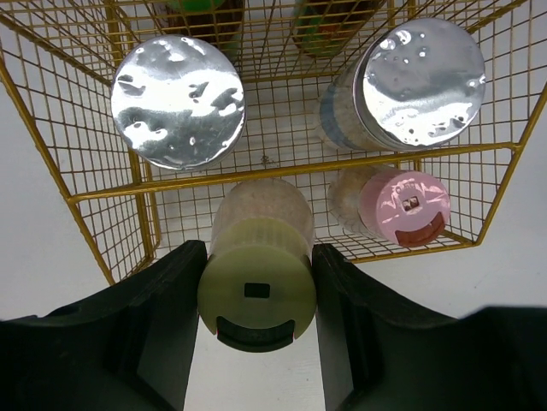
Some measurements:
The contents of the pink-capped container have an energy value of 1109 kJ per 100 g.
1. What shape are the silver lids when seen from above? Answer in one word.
Round
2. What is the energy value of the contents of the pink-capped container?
The contents of the pink-capped container have an energy value of 1109 kJ per 100 g.
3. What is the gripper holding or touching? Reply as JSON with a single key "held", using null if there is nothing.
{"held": "bottle with a yellow-green cap"}
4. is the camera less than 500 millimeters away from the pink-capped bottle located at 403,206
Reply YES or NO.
YES
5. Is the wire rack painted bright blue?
No, the wire rack is gold-coloured, not blue.
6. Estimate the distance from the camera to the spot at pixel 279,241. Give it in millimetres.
126 millimeters
